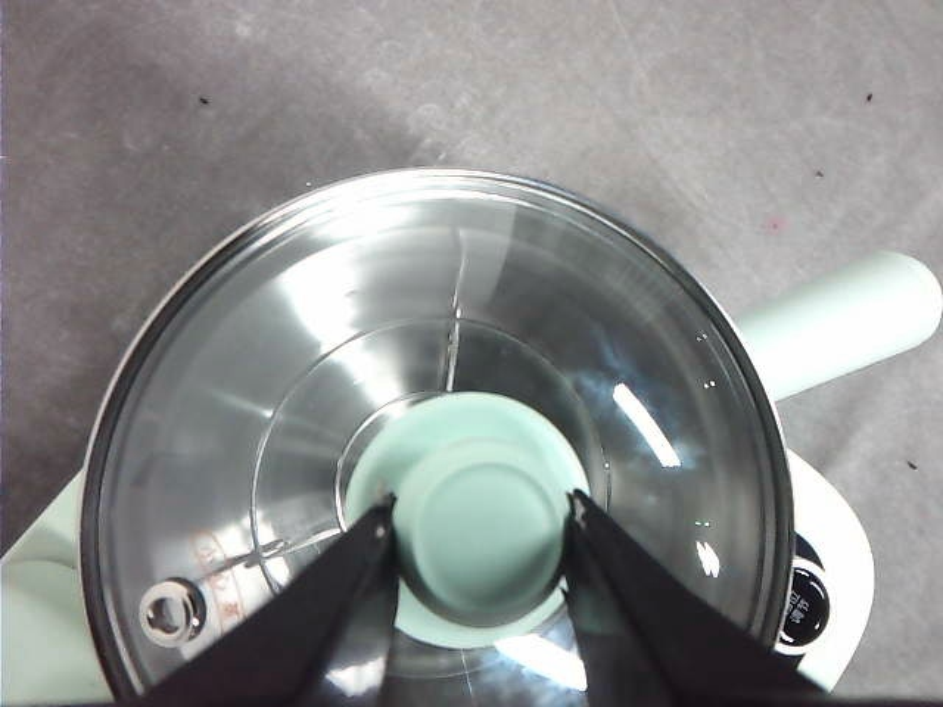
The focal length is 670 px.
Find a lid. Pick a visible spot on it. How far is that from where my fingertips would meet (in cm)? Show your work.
Where the fingertips would meet: at (487, 515), depth ≈ 12.3 cm
Lid: at (460, 342), depth ≈ 18.3 cm
Forward = object depth - fingertip depth = 18.3 - 12.3 = 6.0 cm
Right of the fingertips ≈ -0.7 cm
Down from the fingertips ≈ -3.3 cm
Distance = √(forward² + right² + down²) = √(6.0² + (-0.7)² + (-3.3)²) = 6.9 cm
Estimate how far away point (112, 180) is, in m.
0.288
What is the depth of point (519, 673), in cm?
17.5
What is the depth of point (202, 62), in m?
0.299
